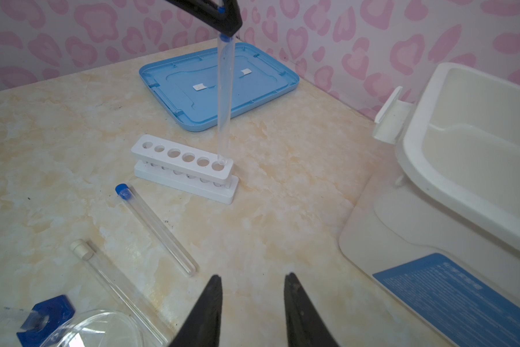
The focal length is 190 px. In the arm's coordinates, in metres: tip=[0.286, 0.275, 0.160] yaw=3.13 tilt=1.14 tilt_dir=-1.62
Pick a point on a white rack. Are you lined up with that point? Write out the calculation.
White rack: at (186, 186)
Spot straight below the gripper: (237, 315)
Offset right in the picture ~ -0.083 m
Offset up in the picture ~ 0.148 m
Picture right, in the arm's axes = (cos(yaw), sin(yaw)) = (cos(3.13), sin(3.13)) = (-1.000, 0.012)
Picture up, in the arm's axes = (-sin(yaw), cos(yaw)) = (-0.012, -1.000)
Move = offset right * picture right + offset up * picture up = -0.083 * (-1.000, 0.012) + 0.148 * (-0.012, -1.000) = (0.081, -0.149) m
Target = tip + move = (0.286, 0.275) + (0.081, -0.149) = (0.367, 0.126) m
Length of the move = sqrt(0.081**2 + (-0.149)**2) = 0.170 m
Lined up (within 0.02 m)? 0.170 >= 0.02, so no
